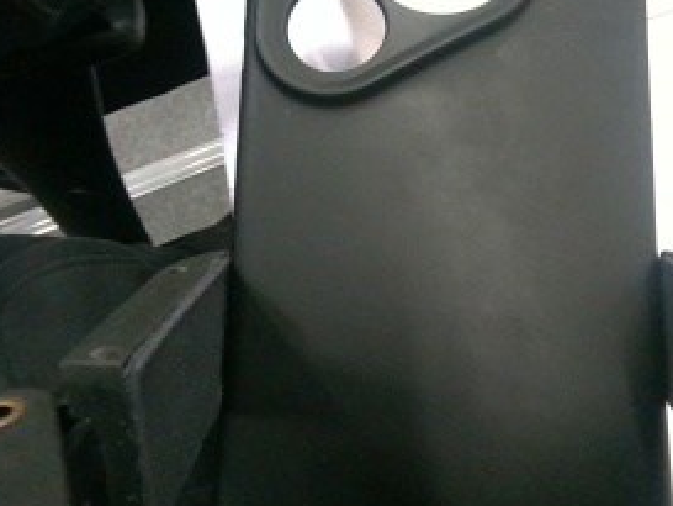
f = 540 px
### how much further back is the spot at pixel x=661, y=122 compared to the spot at pixel x=499, y=260
(Unit: centimeters) Return JSON.
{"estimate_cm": 18.9}

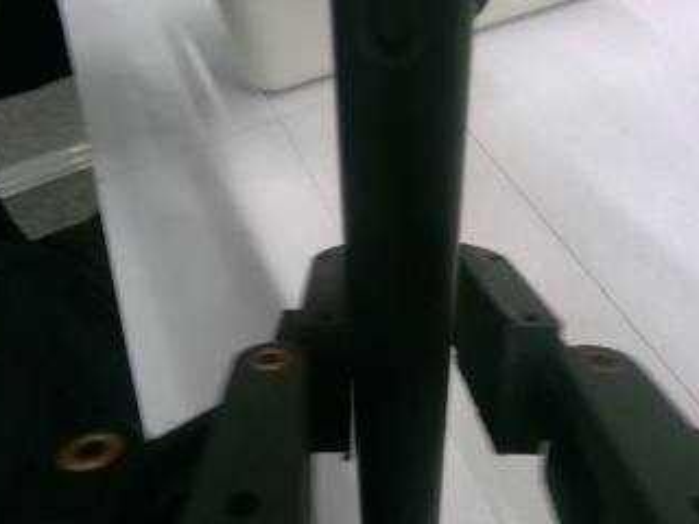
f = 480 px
### how much further back is the spot at pixel x=542, y=501 compared to the spot at pixel x=145, y=448
(Unit: centimeters) Return JSON.
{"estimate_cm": 10.5}

